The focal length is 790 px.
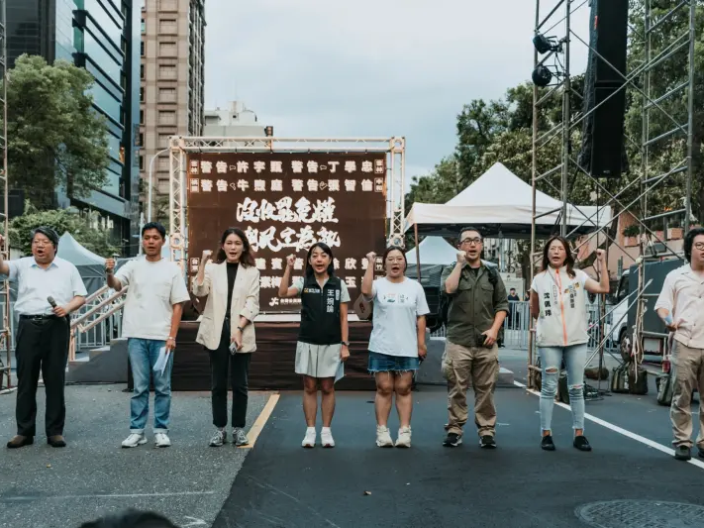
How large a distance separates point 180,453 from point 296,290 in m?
1.69

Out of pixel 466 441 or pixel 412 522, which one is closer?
pixel 412 522

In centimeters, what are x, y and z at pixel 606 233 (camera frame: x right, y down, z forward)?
(365, -44, 1125)

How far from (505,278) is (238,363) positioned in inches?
1856

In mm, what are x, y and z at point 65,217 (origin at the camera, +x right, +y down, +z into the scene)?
(-13471, -2191, 37355)

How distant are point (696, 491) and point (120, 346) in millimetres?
8922

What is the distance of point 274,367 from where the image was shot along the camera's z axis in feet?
36.4

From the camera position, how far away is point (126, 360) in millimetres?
12051

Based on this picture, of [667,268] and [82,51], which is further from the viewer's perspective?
[82,51]

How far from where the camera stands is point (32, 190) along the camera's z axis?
35.5m

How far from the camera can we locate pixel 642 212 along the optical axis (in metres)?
12.4

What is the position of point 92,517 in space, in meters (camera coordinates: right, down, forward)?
(-1.56, 1.52, 4.76)

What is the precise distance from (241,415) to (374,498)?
7.00ft

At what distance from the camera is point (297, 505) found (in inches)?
199

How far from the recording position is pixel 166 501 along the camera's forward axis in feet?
16.7

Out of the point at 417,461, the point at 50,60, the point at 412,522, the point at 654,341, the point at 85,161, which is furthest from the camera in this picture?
the point at 50,60

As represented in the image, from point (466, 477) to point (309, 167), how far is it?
7544 mm

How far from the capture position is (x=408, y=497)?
524 cm

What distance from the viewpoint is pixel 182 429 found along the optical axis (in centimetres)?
785

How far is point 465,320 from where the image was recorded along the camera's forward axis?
7.03 meters

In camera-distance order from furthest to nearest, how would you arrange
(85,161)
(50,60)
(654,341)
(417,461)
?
(50,60) > (85,161) > (654,341) > (417,461)

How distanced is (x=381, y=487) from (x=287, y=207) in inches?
296

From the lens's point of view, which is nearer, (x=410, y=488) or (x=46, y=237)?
(x=410, y=488)
